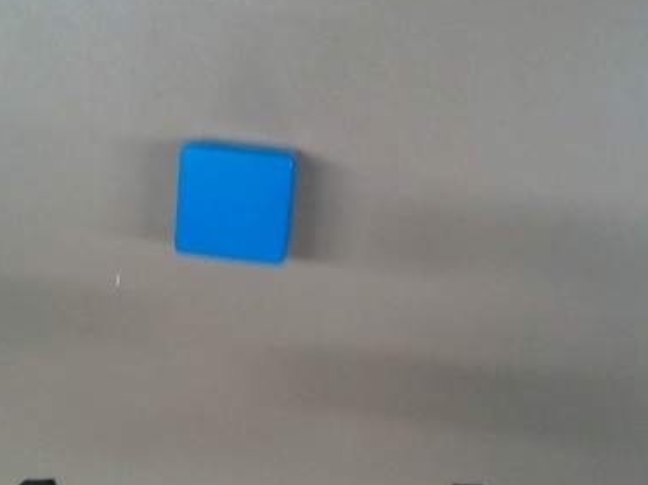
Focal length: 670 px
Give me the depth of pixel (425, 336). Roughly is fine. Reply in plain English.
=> Seen from the camera, pixel (425, 336) lies at a depth of 36 centimeters.
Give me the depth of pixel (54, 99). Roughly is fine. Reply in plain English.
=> Seen from the camera, pixel (54, 99) lies at a depth of 33 centimeters.
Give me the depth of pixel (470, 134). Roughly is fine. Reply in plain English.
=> Seen from the camera, pixel (470, 134) lies at a depth of 34 centimeters.
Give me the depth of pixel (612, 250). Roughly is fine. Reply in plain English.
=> Seen from the camera, pixel (612, 250) lies at a depth of 35 centimeters.
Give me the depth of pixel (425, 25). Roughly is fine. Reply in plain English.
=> Seen from the camera, pixel (425, 25) lies at a depth of 33 centimeters.
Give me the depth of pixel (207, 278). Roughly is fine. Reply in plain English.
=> Seen from the camera, pixel (207, 278) lies at a depth of 35 centimeters.
